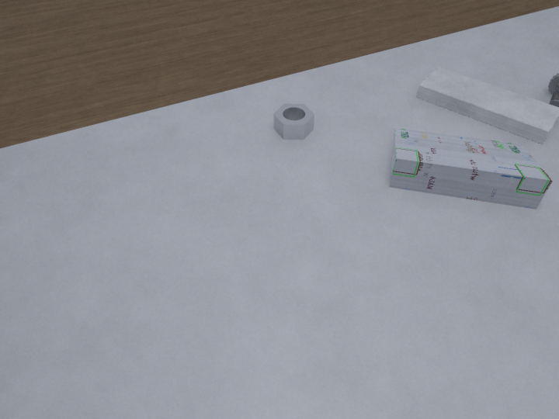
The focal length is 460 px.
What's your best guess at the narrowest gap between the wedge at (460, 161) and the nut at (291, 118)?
9 cm
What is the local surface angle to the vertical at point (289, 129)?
0°
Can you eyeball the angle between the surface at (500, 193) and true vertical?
0°
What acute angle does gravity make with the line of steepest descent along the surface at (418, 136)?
70°
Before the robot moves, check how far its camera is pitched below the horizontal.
46°
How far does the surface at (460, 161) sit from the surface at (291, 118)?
19 cm
